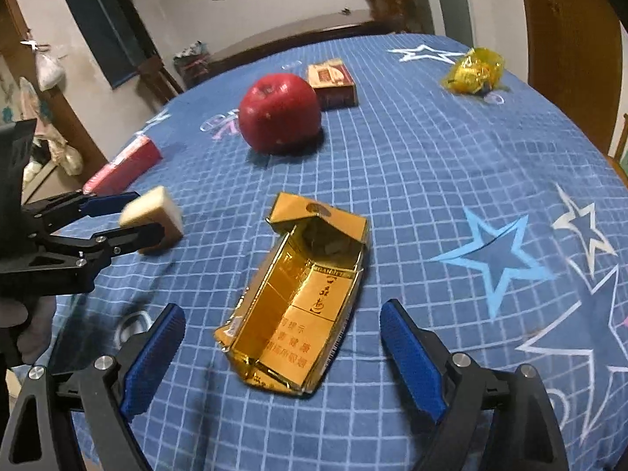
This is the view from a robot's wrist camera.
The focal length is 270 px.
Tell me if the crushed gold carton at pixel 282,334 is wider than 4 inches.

No

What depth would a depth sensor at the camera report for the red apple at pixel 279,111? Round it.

8 inches

